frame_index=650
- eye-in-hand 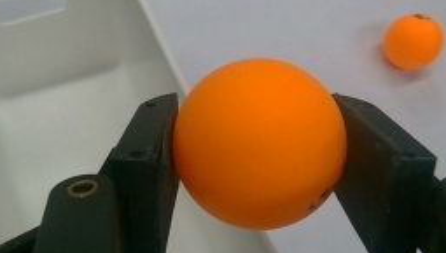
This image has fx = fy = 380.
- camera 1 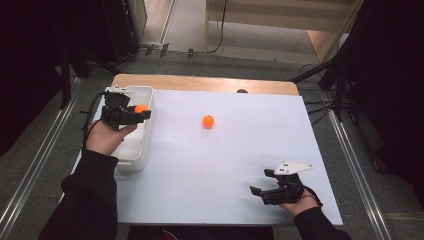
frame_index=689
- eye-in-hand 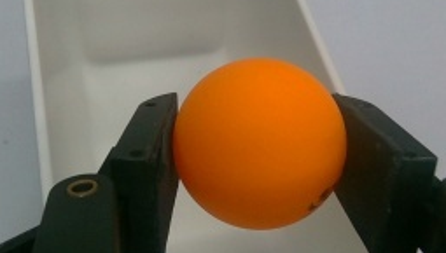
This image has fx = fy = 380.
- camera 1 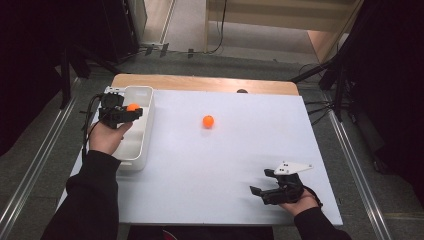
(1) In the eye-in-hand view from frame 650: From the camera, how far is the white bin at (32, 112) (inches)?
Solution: Roughly 9.4 in.
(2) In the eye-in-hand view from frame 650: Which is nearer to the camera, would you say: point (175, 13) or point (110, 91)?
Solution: Point (110, 91), by the look of it.
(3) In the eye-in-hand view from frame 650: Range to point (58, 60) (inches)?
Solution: Looks like 9.2 in.
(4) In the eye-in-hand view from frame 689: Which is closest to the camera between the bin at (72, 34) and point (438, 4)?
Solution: The bin at (72, 34) is closer.
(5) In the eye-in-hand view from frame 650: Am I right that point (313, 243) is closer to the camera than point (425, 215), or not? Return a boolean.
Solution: False
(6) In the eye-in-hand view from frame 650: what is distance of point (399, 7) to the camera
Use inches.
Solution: About 12.8 in from the camera.
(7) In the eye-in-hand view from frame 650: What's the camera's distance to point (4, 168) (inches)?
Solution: It's roughly 8.6 in from the lens.
